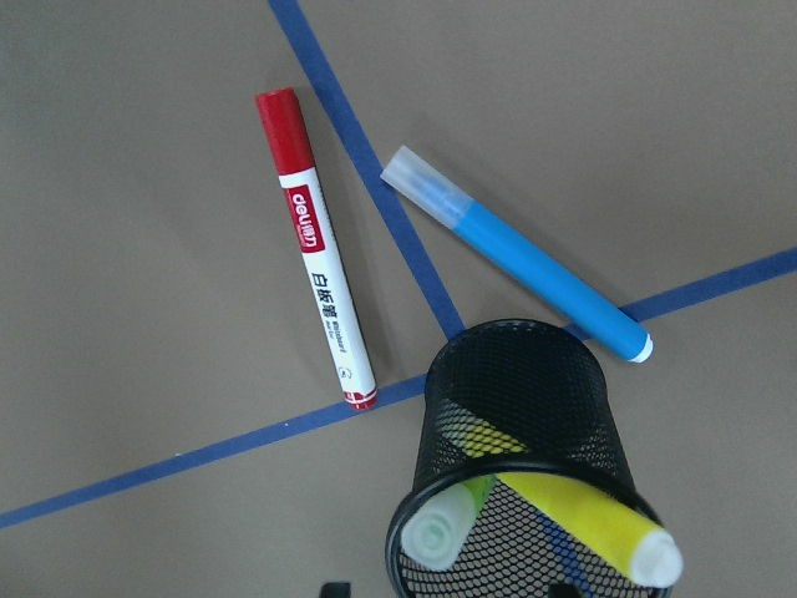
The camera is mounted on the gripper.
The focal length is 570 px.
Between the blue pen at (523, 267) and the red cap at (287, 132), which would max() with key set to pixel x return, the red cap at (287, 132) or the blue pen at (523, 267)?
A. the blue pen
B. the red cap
A.
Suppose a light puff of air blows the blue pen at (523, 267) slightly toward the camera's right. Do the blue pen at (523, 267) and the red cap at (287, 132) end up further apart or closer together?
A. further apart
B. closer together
A.
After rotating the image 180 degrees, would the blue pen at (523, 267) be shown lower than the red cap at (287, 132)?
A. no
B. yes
A.
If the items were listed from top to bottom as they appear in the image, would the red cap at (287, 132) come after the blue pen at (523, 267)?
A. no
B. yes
A.
